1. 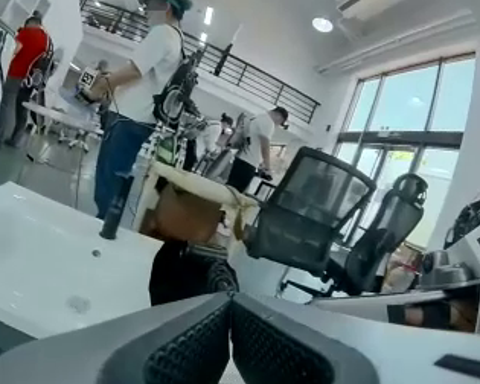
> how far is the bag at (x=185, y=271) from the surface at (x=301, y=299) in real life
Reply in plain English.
A string stretched from the surface at (x=301, y=299) to the bag at (x=185, y=271) would measure 1.52 metres.
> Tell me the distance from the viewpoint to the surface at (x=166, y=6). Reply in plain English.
The surface at (x=166, y=6) is at a depth of 1.01 metres.
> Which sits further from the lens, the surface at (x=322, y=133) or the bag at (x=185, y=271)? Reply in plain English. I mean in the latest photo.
Of the bag at (x=185, y=271) and the surface at (x=322, y=133), the one with the larger depth is the surface at (x=322, y=133).
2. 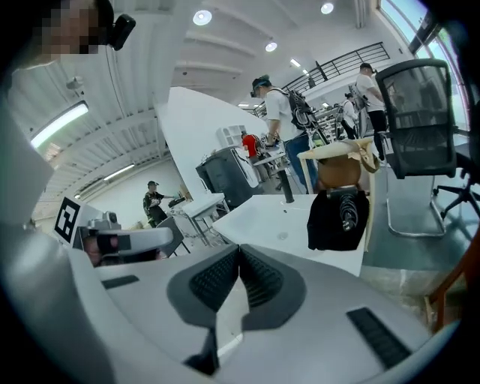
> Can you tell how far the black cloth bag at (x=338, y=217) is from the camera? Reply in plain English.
The black cloth bag at (x=338, y=217) sits 0.29 metres from the camera.
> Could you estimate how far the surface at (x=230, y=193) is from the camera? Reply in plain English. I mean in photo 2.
The surface at (x=230, y=193) lies at roughly 1.85 metres from the camera.
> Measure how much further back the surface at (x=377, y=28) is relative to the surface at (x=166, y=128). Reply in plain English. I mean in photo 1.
Relative to the surface at (x=166, y=128), the surface at (x=377, y=28) is further back by 3.08 metres.
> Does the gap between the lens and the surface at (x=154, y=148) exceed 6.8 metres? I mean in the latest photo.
nope
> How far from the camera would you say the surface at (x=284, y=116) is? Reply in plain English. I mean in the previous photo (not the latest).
The distance between the camera and the surface at (x=284, y=116) comes out to 2.50 metres.
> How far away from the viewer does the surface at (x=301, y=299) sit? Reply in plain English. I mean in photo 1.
The picture puts the surface at (x=301, y=299) at a depth of 1.74 metres.
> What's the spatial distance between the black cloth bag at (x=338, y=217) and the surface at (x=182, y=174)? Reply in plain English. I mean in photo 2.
The black cloth bag at (x=338, y=217) and the surface at (x=182, y=174) sit about 2.15 metres from each other.
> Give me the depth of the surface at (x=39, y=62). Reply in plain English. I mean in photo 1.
From the lens, the surface at (x=39, y=62) is about 1.68 metres away.
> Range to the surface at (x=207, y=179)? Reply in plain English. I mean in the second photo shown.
From the lens, the surface at (x=207, y=179) is about 2.07 metres away.
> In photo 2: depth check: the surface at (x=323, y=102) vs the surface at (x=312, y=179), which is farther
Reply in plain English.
Of the surface at (x=323, y=102) and the surface at (x=312, y=179), the camera is farther from the surface at (x=323, y=102).
